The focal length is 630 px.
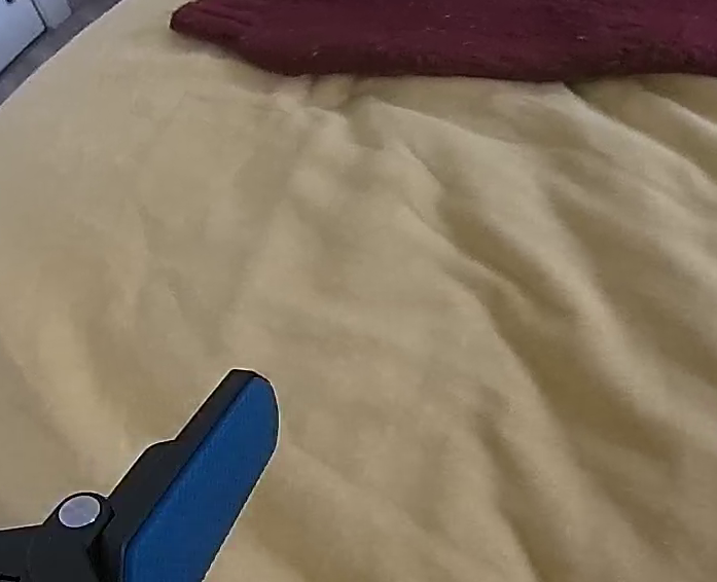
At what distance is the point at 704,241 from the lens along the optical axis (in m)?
0.217

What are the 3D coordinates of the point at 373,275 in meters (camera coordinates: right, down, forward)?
(0.006, -0.006, 0.249)

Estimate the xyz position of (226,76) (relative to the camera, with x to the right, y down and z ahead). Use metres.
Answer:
(-0.076, -0.112, 0.326)

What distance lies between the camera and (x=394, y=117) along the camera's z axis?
11.13 inches

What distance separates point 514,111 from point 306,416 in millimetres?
159

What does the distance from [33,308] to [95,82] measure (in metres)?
0.153

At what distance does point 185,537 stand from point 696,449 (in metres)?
0.174

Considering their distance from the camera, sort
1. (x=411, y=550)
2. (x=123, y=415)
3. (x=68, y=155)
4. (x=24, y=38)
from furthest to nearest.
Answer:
(x=24, y=38)
(x=68, y=155)
(x=123, y=415)
(x=411, y=550)

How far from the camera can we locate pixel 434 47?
0.286 m

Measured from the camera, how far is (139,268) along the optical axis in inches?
10.94

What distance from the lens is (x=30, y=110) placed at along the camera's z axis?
0.367m

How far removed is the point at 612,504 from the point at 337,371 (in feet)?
0.355

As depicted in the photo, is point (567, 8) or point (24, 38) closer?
point (567, 8)

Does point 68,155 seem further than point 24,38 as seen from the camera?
No

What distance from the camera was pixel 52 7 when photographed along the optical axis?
3.855 ft

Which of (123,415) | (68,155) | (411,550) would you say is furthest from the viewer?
(68,155)

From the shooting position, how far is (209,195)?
0.287 m

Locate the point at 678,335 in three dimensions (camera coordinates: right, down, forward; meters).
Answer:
(0.114, 0.019, 0.207)

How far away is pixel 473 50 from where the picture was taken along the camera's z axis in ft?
0.920

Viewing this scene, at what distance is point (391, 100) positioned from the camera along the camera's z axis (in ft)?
0.947

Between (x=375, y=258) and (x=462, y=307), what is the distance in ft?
0.134

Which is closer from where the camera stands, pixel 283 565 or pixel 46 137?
pixel 283 565

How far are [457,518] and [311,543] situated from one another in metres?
0.051
